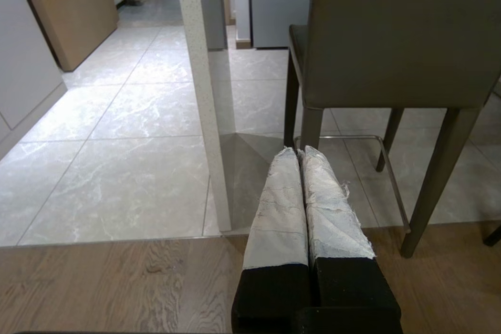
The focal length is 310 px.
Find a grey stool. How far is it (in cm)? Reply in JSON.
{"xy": [396, 54], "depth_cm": 56.7}
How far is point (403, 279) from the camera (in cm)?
96.1
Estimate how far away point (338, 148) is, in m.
1.449
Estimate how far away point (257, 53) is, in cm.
232.2
